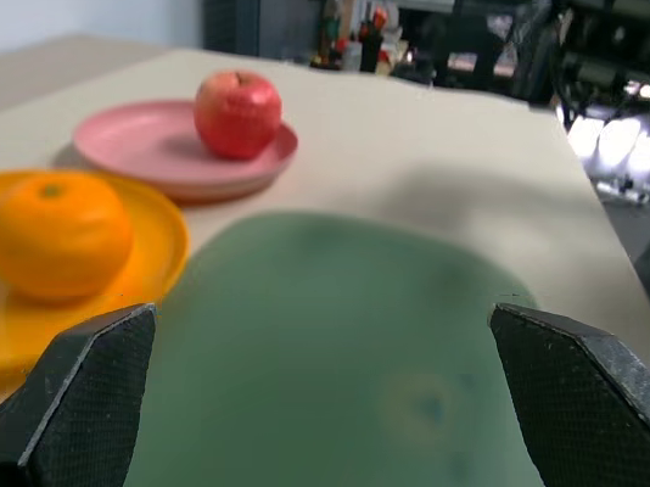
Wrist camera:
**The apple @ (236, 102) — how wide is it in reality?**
74 mm

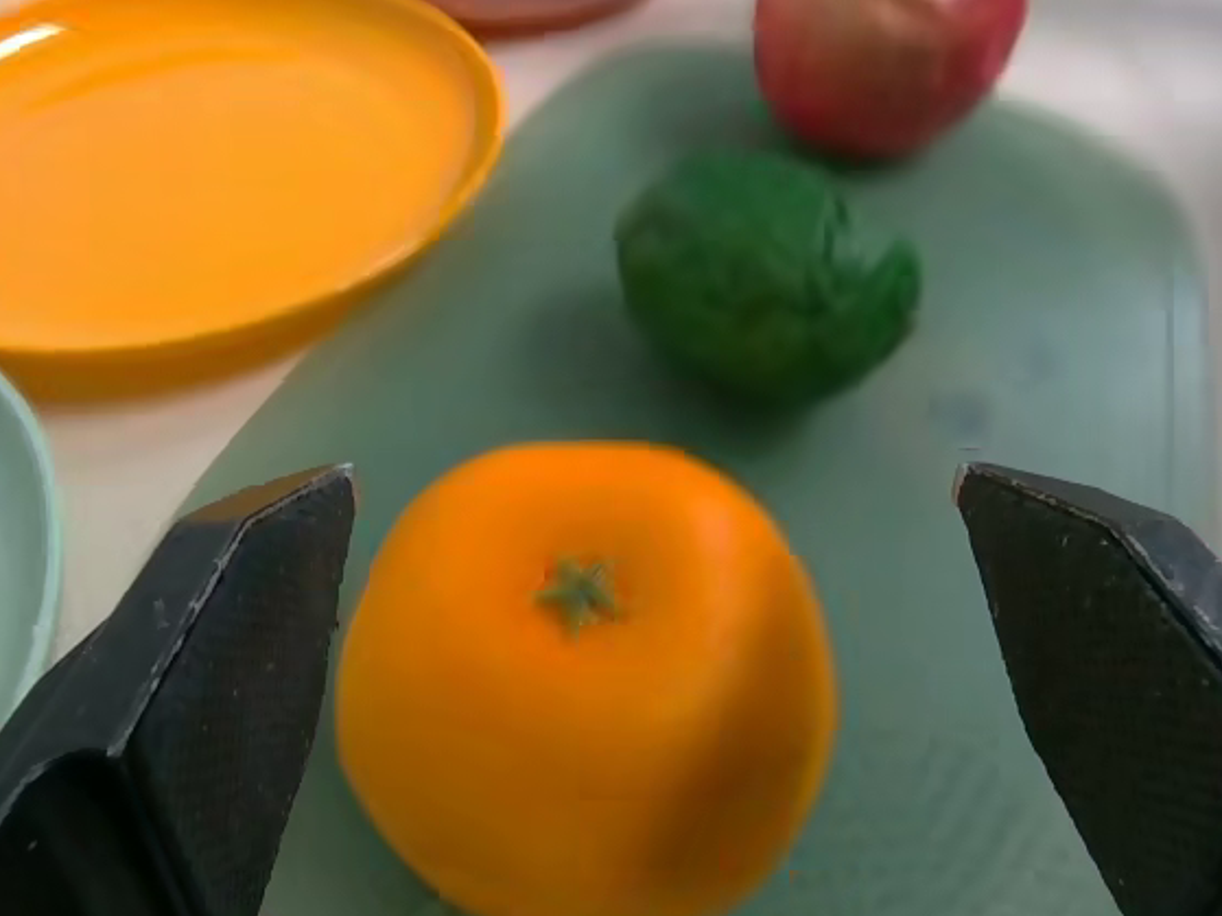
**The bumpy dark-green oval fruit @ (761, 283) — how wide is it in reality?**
61 mm

